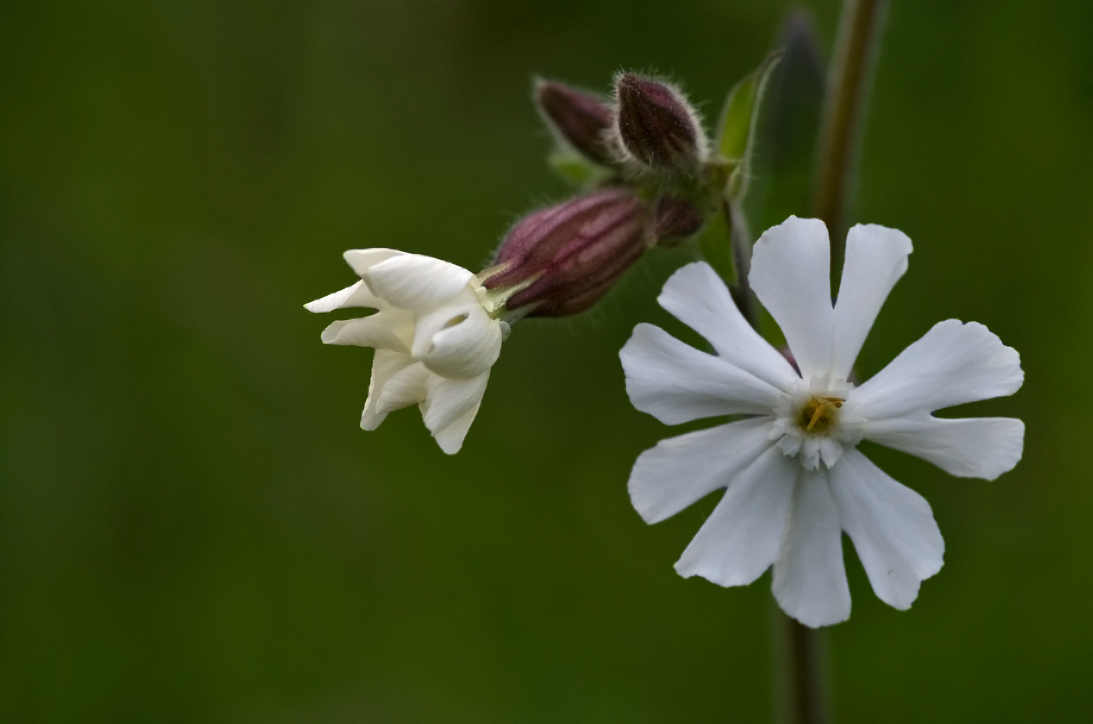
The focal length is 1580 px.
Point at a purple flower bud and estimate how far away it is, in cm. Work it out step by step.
Pixel: (571, 253)
Edges: (486, 287), (646, 209)
Size in pixels = √((646 - 486)² + (287 - 209)²) = 178 px
Actual size ≈ 1.3 cm
Distance from the camera = focal length × actual size / size in pixels = 1580 × 1.3 / 178 = 11.5 cm
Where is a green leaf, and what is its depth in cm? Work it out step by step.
Pixel: (742, 125)
Edges: (726, 194), (775, 51)
Size in pixels = √((775 - 726)² + (194 - 51)²) = 151 px
Actual size ≈ 1.2 cm
Distance from the camera = focal length × actual size / size in pixels = 1580 × 1.2 / 151 = 12.6 cm
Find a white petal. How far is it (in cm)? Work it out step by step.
Pixel: (941, 374)
Edges: (849, 399), (1016, 352)
Size in pixels = √((1016 - 849)² + (399 - 352)²) = 173 px
Actual size ≈ 1.1 cm
Distance from the camera = focal length × actual size / size in pixels = 1580 × 1.1 / 173 = 10.0 cm
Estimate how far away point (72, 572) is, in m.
0.156
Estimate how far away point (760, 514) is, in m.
0.104
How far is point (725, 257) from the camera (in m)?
0.120
